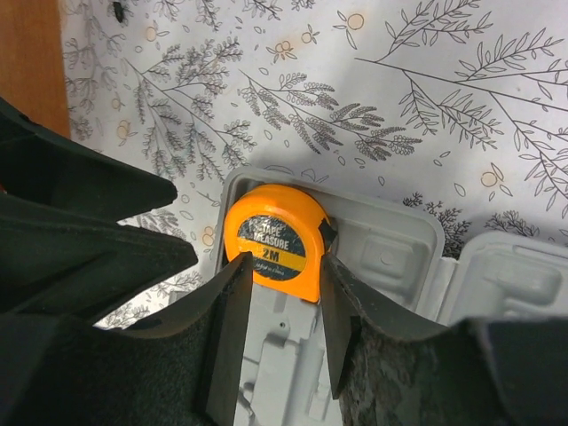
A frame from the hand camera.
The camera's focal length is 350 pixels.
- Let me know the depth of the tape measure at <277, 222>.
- It's 17.6 centimetres away.
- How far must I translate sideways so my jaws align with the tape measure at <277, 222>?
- Should be 0.4 centimetres to the left.
